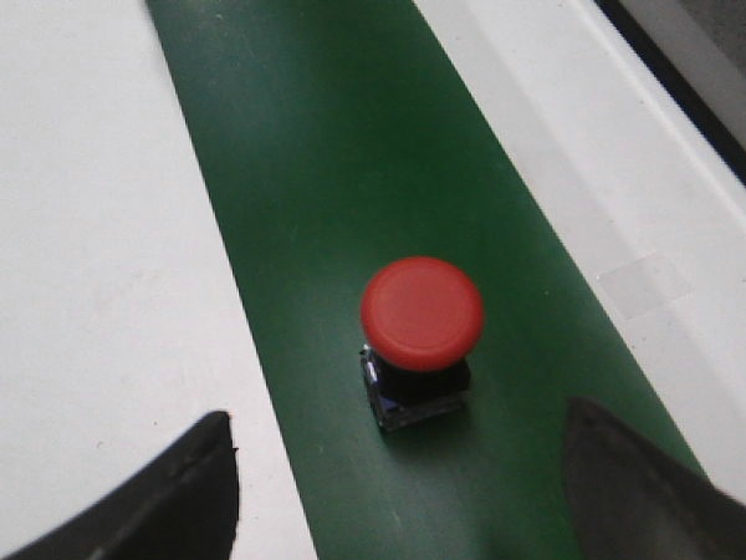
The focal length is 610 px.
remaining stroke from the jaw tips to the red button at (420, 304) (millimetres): 74
